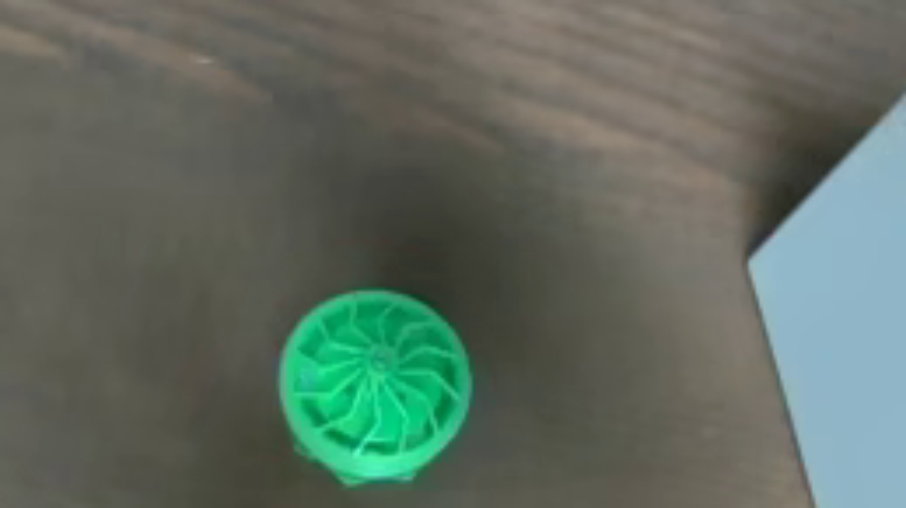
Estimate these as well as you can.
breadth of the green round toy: 2 inches
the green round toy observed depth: 12 inches
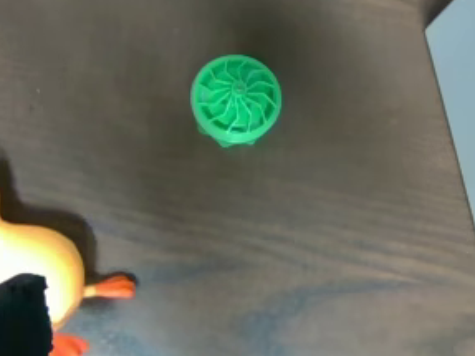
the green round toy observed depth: 12 inches
